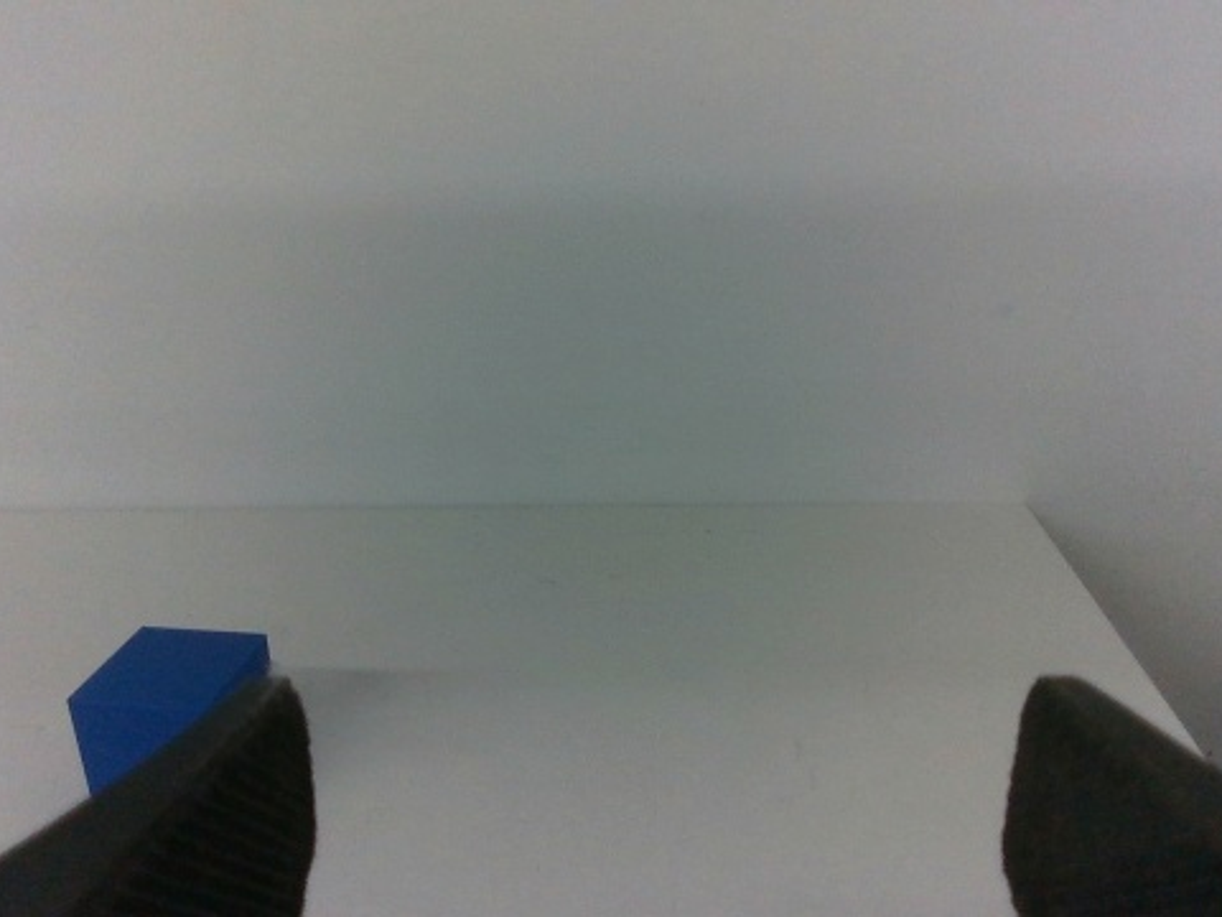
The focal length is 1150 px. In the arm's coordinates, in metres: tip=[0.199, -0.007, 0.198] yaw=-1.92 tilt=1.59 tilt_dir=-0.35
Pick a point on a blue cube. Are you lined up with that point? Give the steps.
Blue cube: at (169, 676)
Spot straight below the gripper: below the picture
Offset right in the picture ≈ -0.161 m
Offset up in the picture ≈ 0.256 m
Picture right, in the arm's axes = (cos(yaw), sin(yaw)) = (cos(-1.92), sin(-1.92)) = (-0.342, -0.940)
Picture up, in the arm's axes = (-sin(yaw), cos(yaw)) = (0.940, -0.342)
Move = offset right × picture right + offset up × picture up = -0.161 × (-0.342, -0.940) + 0.256 × (0.940, -0.342) = (0.296, 0.064) m
Target = tip + move = (0.199, -0.007) + (0.296, 0.064) = (0.495, 0.057) m
Length of the move = √(0.296² + 0.064²) = 0.303 m
Lined up (within 0.02 m)? 0.303 ≥ 0.02, so no
